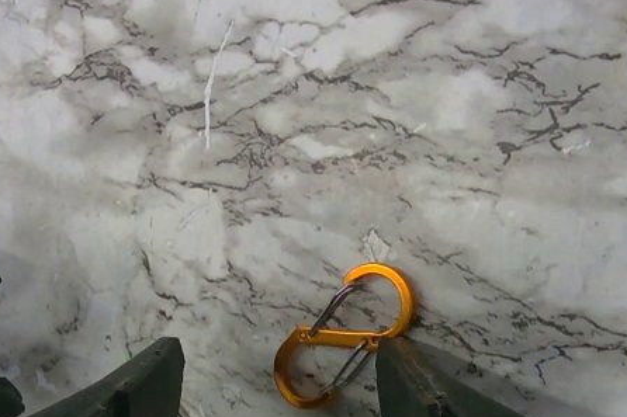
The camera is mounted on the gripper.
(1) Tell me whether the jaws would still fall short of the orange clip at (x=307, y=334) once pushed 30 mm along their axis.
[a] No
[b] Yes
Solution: [a] No
